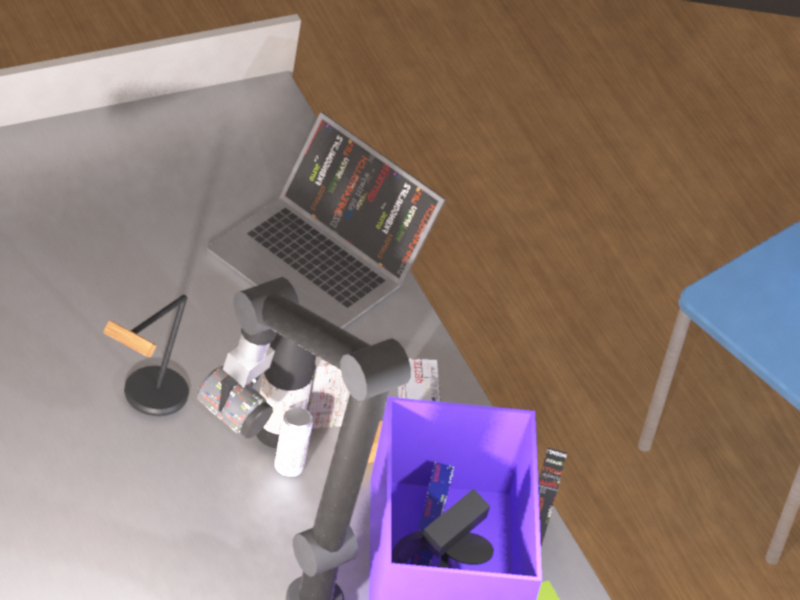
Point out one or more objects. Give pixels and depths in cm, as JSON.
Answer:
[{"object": "block", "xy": [455, 523], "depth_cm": 484.0}, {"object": "laptop", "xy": [336, 227], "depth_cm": 556.5}]

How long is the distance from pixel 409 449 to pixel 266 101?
3.387 feet

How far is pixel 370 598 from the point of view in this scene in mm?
4953

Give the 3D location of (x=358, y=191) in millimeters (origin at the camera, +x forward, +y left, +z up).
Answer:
(5531, 80, 209)

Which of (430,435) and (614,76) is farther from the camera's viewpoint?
(614,76)

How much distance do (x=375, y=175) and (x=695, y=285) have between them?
78.3cm

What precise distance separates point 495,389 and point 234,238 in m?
0.937

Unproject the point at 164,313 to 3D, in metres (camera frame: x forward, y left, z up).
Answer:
(5.062, 0.414, -0.024)

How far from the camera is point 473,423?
5052mm

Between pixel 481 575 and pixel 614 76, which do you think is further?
pixel 614 76

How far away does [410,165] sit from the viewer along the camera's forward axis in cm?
670.1

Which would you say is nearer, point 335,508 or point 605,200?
point 335,508

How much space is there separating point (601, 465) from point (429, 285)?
610 mm

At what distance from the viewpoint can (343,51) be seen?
273.61 inches

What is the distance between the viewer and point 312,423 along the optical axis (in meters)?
5.220

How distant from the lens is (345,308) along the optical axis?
5441 millimetres

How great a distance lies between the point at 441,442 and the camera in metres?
5.088

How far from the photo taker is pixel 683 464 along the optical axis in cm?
616.5
